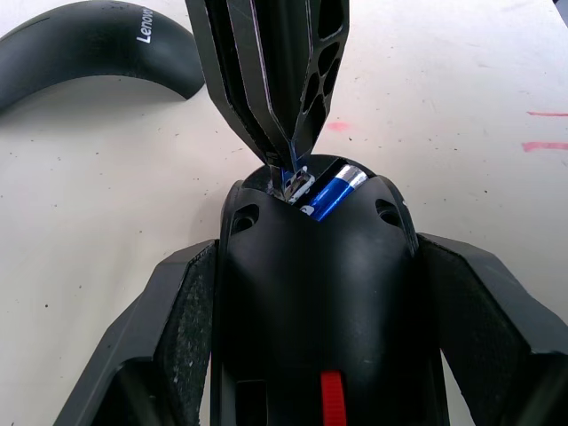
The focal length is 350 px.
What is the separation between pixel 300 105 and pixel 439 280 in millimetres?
52

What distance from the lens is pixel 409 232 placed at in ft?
0.316

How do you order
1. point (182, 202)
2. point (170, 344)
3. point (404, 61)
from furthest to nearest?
point (404, 61) > point (182, 202) > point (170, 344)

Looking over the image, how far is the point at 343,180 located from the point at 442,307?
1.75 inches

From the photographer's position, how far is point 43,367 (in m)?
0.101

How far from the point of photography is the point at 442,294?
0.081 metres

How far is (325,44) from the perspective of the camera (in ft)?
0.223

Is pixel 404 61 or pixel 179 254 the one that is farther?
pixel 404 61

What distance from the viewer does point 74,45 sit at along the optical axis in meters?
0.147

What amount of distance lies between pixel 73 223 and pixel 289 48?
4.19 inches

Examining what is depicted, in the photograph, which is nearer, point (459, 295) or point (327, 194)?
point (459, 295)

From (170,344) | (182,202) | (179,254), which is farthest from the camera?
(182,202)

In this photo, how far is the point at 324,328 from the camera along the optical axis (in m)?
0.078

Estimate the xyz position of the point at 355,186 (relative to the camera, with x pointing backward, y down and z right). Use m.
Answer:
(-0.104, -0.008, 0.021)

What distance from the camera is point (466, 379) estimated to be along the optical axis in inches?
2.80

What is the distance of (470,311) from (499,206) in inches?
2.90

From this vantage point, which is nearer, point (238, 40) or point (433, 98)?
point (238, 40)

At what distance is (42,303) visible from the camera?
111 millimetres

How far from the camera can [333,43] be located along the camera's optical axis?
0.071 m

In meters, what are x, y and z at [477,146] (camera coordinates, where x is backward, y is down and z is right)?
(-0.140, -0.026, 0.078)

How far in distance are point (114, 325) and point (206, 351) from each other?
0.025m

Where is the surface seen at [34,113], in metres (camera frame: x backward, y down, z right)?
(-0.162, -0.047, -0.117)
